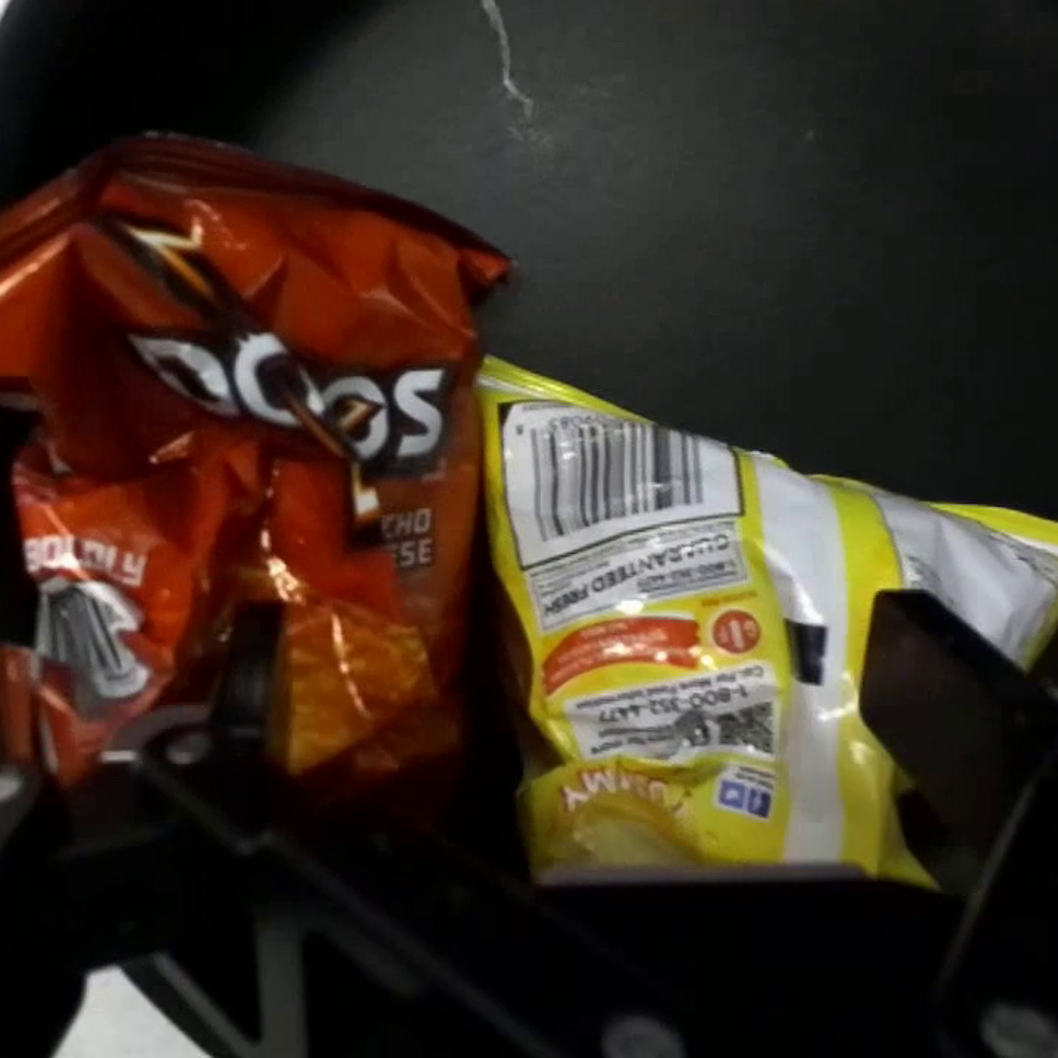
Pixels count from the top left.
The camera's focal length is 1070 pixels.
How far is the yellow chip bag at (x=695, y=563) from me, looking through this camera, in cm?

approx. 18.3 cm

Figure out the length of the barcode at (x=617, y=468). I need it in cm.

approx. 3.1 cm

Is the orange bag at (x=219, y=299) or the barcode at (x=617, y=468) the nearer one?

the orange bag

